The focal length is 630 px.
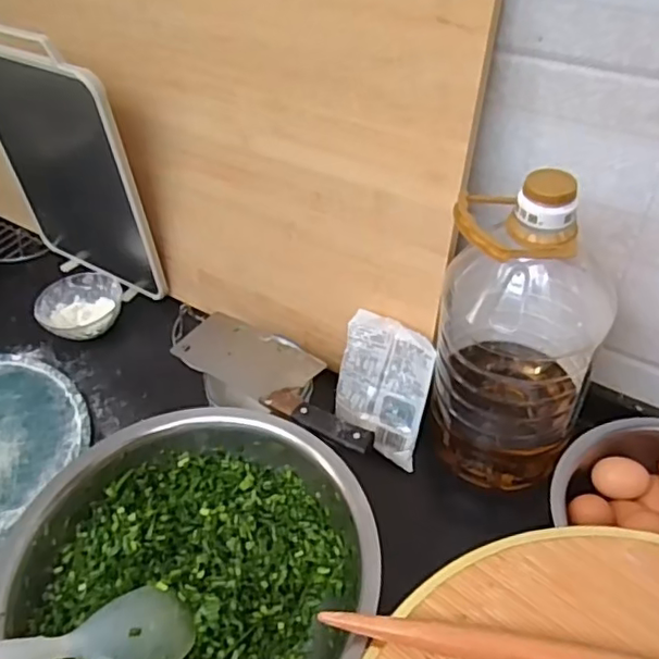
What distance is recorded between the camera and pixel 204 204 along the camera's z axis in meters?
0.82

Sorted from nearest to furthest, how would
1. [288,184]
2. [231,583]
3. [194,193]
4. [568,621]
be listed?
1. [568,621]
2. [231,583]
3. [288,184]
4. [194,193]

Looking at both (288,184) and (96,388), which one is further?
(96,388)

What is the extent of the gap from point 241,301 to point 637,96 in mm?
544

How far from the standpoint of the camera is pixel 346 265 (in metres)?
0.74

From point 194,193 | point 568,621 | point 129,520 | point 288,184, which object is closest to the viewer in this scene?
point 568,621

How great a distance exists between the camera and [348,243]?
0.72 meters

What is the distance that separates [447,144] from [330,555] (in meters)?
0.42

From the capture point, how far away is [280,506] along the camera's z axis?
0.67 m

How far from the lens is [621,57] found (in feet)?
1.71

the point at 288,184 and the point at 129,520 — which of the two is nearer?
the point at 129,520

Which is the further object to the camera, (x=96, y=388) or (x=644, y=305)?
(x=96, y=388)

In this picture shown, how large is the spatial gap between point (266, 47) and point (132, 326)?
0.45 m

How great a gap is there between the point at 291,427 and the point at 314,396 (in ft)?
0.36

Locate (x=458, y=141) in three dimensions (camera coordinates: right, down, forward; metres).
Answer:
(0.122, -0.178, 0.594)

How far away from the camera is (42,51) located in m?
0.73

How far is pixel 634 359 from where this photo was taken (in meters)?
0.69

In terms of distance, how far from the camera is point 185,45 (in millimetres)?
732

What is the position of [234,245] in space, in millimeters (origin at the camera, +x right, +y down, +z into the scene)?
(-126, -112, 830)

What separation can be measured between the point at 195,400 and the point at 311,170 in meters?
0.35

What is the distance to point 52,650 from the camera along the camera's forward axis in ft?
1.75

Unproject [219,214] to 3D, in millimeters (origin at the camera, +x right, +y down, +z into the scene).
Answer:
(-144, -150, 817)

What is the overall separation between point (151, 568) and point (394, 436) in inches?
11.65
